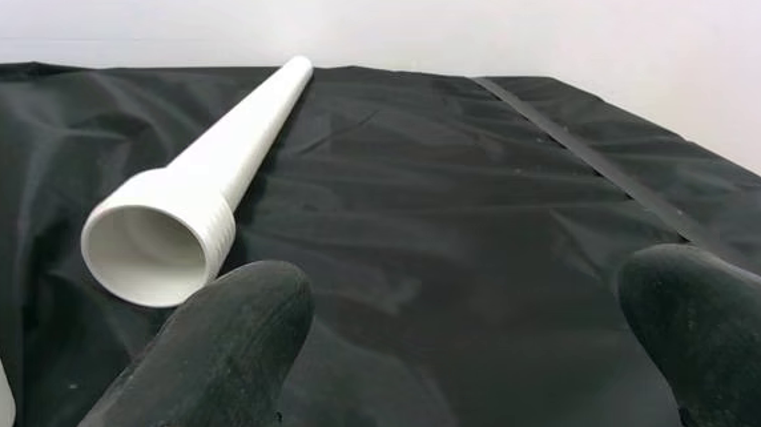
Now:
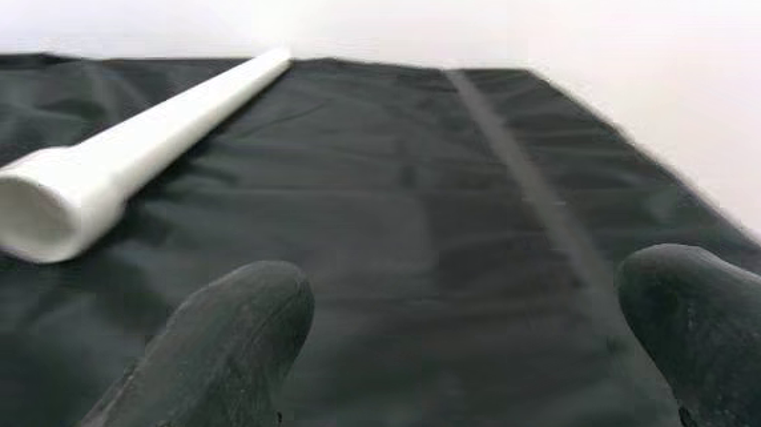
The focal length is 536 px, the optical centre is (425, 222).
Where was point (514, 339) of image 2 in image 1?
out of view
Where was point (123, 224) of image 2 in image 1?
[230, 252]
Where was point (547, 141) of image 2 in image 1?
[622, 149]
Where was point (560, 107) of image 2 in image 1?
[610, 113]
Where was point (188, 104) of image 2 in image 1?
[252, 117]
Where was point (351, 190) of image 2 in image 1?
[462, 207]
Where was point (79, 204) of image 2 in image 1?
[205, 235]
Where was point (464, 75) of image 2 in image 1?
[494, 82]
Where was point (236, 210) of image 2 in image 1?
[351, 234]
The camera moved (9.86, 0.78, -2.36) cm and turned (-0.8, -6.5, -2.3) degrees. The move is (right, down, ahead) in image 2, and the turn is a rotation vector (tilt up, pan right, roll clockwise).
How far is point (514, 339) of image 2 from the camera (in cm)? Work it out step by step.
Same point in image 1: out of view, so can't triangulate
Depth by eye ≈ 18.2 cm
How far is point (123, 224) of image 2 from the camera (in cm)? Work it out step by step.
Same point in image 1: (230, 252)
Lens distortion: small
Corrected for the turn = (230, 252) rotated by (0.8, 6.5, 2.3) degrees = (296, 237)
Disparity in x = 296 - 123 = 173 px
Pixels from centre = 296 - 425 = -129 px
Depth = (focal length · move right - pixels from centre · move ahead) / disparity = (536 · 9.86 - (-129) · (-2.36)) / 173 = (5284.96 - 304.44) / 173 = 4980.52 / 173 = 28.8 cm
